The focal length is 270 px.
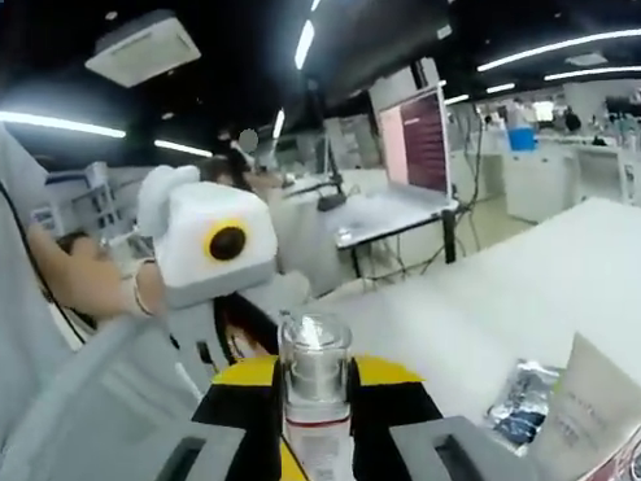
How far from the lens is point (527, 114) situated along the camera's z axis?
3.41m

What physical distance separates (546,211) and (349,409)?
2.79 m

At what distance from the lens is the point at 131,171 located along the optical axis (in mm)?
4289

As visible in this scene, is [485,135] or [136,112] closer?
[485,135]

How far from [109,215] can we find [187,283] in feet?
18.06

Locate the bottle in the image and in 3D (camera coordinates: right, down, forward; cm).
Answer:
(314, 424), at (-0.2, 6.8, 8.5)

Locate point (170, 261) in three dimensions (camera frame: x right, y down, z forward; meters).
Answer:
(-0.081, 0.011, 0.133)

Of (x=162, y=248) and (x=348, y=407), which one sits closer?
(x=348, y=407)

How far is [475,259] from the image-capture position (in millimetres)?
540

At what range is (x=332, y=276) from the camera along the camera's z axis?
175.9 centimetres

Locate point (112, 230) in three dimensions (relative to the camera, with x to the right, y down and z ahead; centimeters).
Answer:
(-389.3, -18.3, 407.8)

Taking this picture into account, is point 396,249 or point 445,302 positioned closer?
point 445,302

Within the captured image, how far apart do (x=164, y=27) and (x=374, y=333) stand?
2.52 metres

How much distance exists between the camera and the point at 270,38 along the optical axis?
2367 mm

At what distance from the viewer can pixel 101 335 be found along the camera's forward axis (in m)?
0.19

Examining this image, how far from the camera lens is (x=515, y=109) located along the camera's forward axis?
3.49 metres

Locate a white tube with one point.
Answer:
[585, 409]

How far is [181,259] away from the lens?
0.438 feet

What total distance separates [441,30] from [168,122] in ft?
16.48
